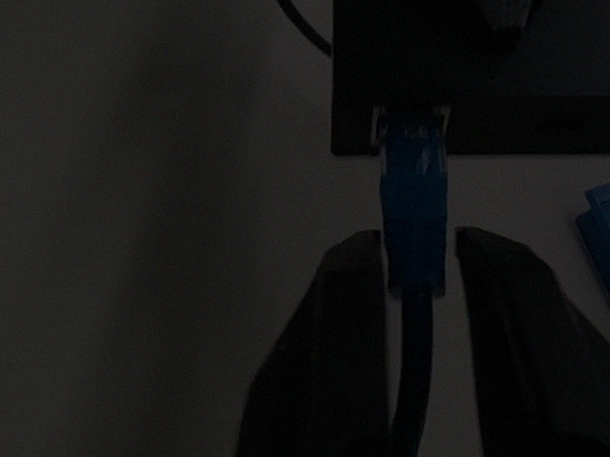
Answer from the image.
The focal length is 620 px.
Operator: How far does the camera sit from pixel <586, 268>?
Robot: 20.7 in
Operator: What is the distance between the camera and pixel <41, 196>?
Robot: 7.1 in
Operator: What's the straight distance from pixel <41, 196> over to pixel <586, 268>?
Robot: 18.6 in
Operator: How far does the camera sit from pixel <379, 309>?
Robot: 2.9 in
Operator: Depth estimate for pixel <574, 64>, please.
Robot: 4.1 in
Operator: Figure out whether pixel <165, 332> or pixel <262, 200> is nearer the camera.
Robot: Pixel <165, 332>
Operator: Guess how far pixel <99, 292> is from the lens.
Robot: 7.1 in
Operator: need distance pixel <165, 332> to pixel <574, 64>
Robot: 5.4 in
